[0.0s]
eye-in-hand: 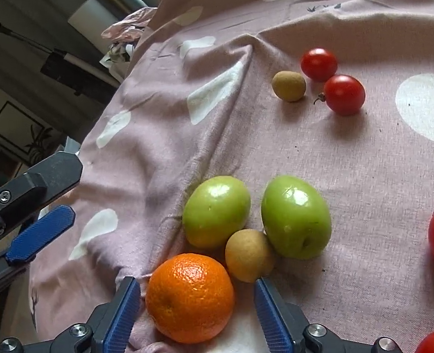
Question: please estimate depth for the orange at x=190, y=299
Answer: 9.9 cm

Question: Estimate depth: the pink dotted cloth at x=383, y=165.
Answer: 12.5 cm

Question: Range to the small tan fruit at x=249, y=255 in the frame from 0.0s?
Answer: 11.6 cm

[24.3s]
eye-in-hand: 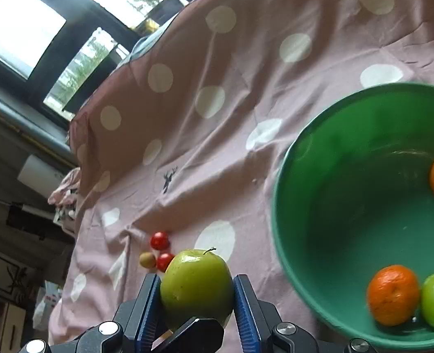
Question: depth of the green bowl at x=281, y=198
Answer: 18.9 cm

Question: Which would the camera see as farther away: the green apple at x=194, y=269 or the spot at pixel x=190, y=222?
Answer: The spot at pixel x=190, y=222

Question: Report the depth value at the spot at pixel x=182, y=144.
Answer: 49.8 cm

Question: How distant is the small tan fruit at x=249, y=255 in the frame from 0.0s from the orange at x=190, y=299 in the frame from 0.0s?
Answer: 3.5 cm

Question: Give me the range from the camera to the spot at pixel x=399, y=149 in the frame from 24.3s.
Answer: 20.4 cm

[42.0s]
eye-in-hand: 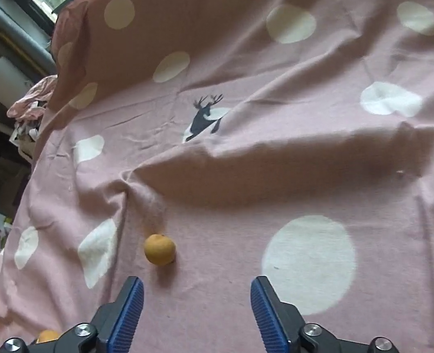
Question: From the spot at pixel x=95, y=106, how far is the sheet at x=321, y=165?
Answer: 39.5 cm

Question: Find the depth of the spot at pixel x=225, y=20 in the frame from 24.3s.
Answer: 46.7 cm

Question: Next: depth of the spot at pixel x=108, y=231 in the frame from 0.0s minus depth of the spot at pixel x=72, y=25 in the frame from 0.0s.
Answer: -61.7 cm

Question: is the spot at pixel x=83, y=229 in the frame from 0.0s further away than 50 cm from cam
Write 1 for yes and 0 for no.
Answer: 0

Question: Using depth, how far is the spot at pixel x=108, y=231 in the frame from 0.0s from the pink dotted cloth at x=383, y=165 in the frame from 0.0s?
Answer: 22.8 cm

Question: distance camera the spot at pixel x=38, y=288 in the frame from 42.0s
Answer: 23.5 cm

